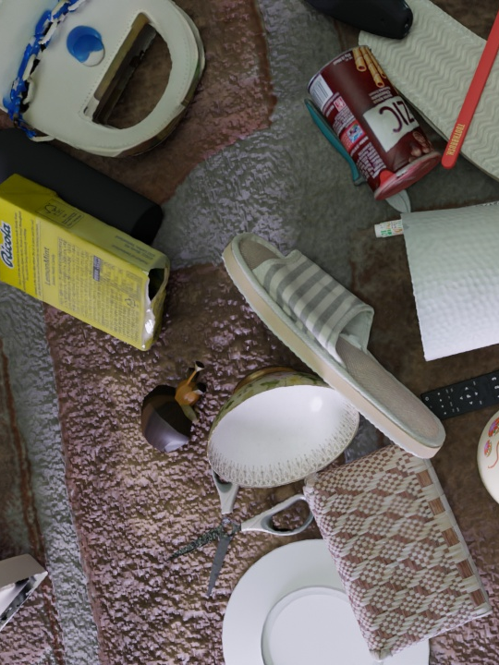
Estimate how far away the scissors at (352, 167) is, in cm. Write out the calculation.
Edge pixels: (304, 104), (410, 209)
Physical span across the view ~ 14.4 cm
Span in the image = sqrt((410 - 304)**2 + (209 - 104)**2) = 149 px
Focal length ~ 850 px
Distance from the camera = focal length * physical span / span in the image = 850 * 14.4 / 149 = 82.1 cm
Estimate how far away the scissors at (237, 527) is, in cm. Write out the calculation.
Edge pixels: (167, 559), (312, 516)
Physical span across the view ~ 15.1 cm
Span in the image = sqrt((312 - 167)**2 + (559 - 516)**2) = 151 px
Distance from the camera = focal length * physical span / span in the image = 850 * 15.1 / 151 = 85.0 cm
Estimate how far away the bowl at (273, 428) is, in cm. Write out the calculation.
Edge pixels: (210, 428), (358, 428)
Physical span across the view ~ 13.9 cm
Span in the image = 358 - 210 = 148 px
Distance from the camera = focal length * physical span / span in the image = 850 * 13.9 / 148 = 79.8 cm
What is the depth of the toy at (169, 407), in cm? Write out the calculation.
Edge pixels: (195, 361), (166, 453)
Physical span across the view ~ 9.4 cm
Span in the image = sqrt((195 - 166)**2 + (453 - 361)**2) = 96 px
Distance from the camera = focal length * physical span / span in the image = 850 * 9.4 / 96 = 83.2 cm
